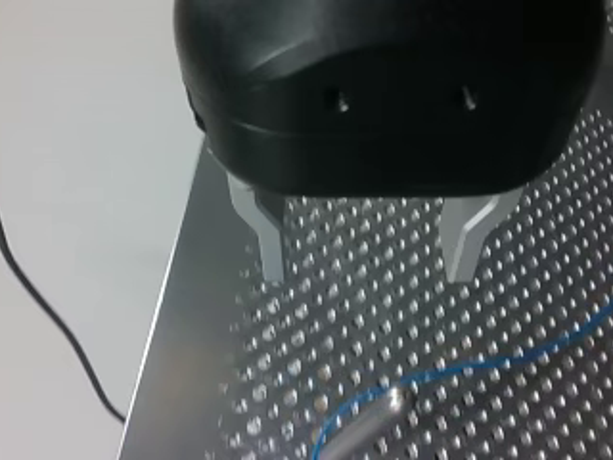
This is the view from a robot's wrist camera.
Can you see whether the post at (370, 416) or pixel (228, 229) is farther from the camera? That would be pixel (228, 229).
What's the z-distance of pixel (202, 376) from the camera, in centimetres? It's about 36.2cm away.
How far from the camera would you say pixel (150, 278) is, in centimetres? I'd estimate 41.0cm.
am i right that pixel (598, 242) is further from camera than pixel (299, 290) yes
